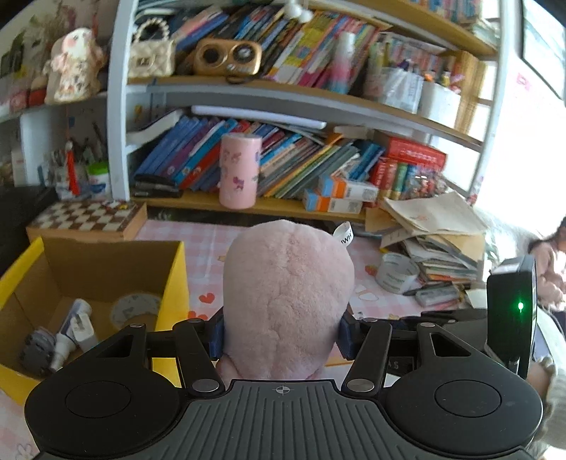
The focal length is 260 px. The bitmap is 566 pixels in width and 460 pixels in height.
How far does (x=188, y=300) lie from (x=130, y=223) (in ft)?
0.744

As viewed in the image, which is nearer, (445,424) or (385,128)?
(445,424)

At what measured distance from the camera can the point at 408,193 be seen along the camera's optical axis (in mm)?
632

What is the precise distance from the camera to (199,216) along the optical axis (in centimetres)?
64.1

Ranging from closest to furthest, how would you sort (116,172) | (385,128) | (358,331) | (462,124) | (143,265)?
(358,331)
(143,265)
(116,172)
(462,124)
(385,128)

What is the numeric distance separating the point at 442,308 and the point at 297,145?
481 millimetres

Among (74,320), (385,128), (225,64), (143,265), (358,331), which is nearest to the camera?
(358,331)

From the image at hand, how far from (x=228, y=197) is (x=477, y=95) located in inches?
29.17

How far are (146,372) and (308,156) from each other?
612 millimetres

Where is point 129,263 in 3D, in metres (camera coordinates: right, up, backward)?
(-0.200, -0.025, -0.299)

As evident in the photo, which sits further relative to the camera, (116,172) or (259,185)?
(259,185)

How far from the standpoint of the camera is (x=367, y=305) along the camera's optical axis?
1.386ft

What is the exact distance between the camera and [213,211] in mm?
652

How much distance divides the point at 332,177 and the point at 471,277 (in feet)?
1.340

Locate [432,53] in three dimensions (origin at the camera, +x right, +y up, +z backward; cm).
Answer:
(39.6, 51.0, -48.7)

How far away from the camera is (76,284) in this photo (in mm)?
303

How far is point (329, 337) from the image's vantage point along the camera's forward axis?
0.359ft

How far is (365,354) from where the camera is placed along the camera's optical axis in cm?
7.4

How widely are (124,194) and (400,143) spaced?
71.3 cm

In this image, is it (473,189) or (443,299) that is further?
(473,189)

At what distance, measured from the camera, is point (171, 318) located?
0.772ft

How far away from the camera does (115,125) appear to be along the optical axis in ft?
1.436

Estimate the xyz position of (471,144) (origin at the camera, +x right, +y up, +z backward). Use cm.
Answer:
(52.9, 28.3, -57.3)
